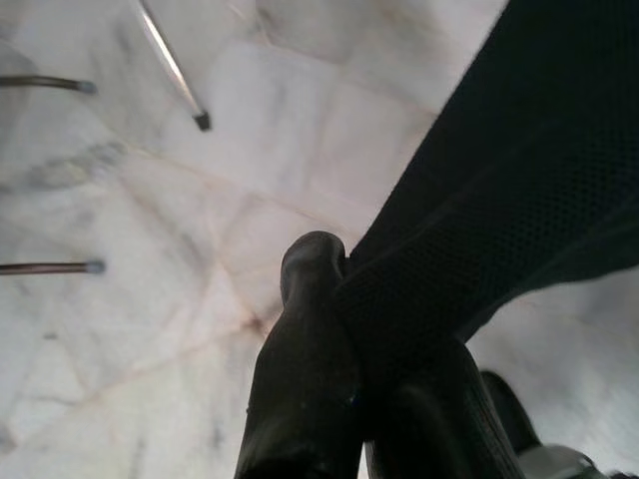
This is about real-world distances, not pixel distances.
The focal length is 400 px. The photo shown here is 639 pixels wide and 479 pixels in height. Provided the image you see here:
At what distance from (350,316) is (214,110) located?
2.650 feet

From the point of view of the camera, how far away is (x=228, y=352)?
714 mm

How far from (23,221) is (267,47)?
0.647m

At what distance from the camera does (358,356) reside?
0.060 metres

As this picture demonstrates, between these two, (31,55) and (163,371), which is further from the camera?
(31,55)

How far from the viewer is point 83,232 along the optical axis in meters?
0.826

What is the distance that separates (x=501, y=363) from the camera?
1.976 ft

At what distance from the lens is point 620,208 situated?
7.0 cm

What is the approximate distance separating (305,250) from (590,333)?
641 mm

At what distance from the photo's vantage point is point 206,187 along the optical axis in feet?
2.530

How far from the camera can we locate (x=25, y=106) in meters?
0.889

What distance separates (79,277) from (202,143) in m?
0.380

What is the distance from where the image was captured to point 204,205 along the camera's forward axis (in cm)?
76.7

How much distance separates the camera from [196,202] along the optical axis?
77.2cm

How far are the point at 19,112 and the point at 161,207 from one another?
0.440 m

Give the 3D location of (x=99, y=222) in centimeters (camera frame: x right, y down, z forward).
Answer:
(-46.3, -3.6, 82.1)

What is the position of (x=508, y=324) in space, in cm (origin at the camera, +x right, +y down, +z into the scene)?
(28.4, 13.0, 60.6)

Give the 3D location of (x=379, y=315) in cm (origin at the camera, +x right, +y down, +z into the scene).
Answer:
(0.9, 1.2, 6.2)

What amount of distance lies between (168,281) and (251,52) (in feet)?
1.582
